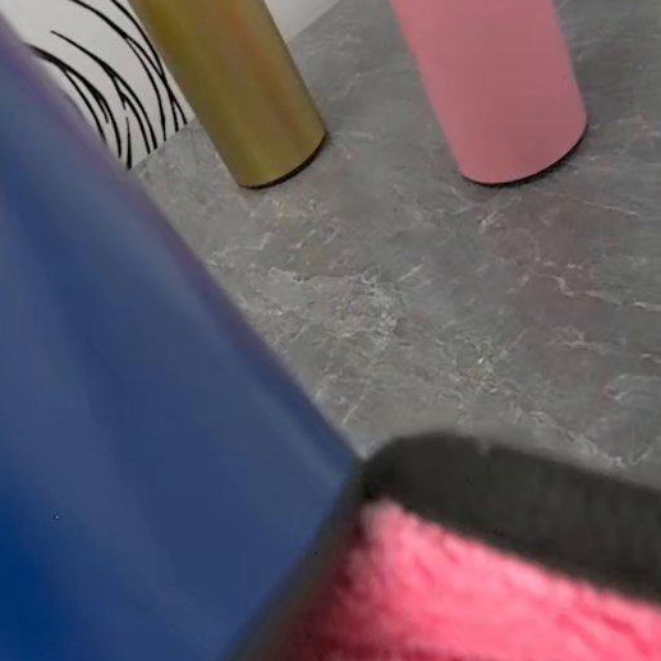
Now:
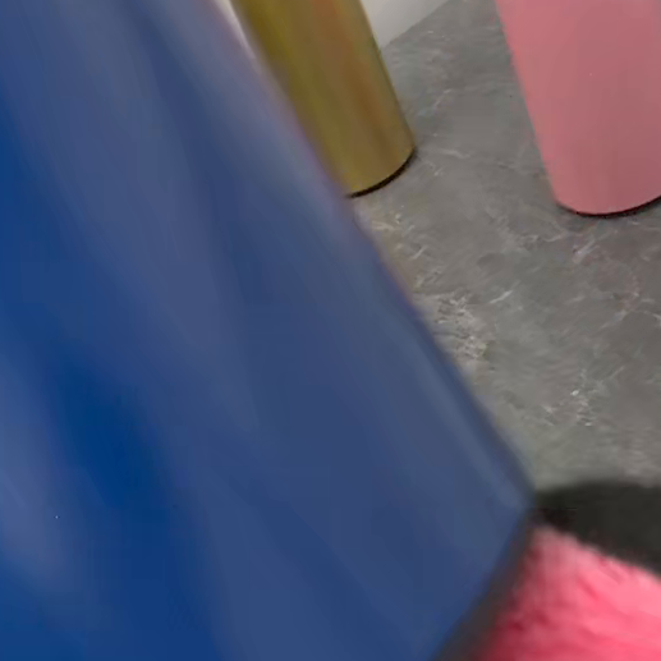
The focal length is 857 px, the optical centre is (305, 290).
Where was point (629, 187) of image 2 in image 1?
[527, 155]
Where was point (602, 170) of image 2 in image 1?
[500, 141]
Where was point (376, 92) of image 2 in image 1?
[283, 82]
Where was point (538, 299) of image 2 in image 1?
[446, 272]
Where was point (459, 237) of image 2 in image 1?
[370, 217]
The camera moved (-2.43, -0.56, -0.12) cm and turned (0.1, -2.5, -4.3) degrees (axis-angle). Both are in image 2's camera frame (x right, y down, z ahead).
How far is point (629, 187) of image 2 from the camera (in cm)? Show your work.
Same point in image 1: (527, 155)
Lens distortion: small, but non-square pixels can throw off triangulation
Estimated depth ≈ 38.6 cm
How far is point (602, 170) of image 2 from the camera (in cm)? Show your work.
Same point in image 1: (500, 141)
Lens distortion: small, but non-square pixels can throw off triangulation
Estimated depth ≈ 38.5 cm
